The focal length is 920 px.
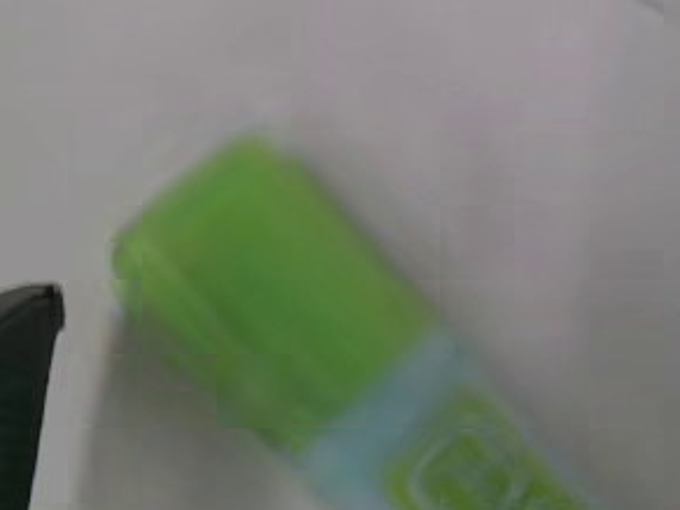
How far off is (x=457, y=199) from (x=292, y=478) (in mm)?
45

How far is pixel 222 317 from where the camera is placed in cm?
10.8

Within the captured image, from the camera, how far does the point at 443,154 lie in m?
0.13

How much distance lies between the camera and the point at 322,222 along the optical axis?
117 mm

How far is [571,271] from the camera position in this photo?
0.13m

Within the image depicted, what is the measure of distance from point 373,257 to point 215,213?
22 millimetres

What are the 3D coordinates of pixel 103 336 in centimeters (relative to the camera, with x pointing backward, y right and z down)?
(-11.0, -2.9, 1.0)

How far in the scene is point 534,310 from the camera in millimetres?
126

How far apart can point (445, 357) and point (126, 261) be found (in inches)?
1.61

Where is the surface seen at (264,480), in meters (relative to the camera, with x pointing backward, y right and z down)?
(-0.111, -0.009, 0.027)

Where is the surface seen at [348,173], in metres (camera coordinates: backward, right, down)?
(-0.127, 0.001, -0.011)

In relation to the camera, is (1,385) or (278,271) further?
(278,271)

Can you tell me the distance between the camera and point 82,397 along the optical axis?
10.8cm

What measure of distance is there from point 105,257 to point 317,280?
27 mm

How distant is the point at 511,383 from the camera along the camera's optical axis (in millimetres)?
121

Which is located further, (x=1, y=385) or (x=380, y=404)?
(x=380, y=404)

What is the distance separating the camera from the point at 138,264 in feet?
0.36

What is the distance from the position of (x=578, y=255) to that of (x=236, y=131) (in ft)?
0.17

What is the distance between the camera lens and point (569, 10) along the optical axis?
0.15 m
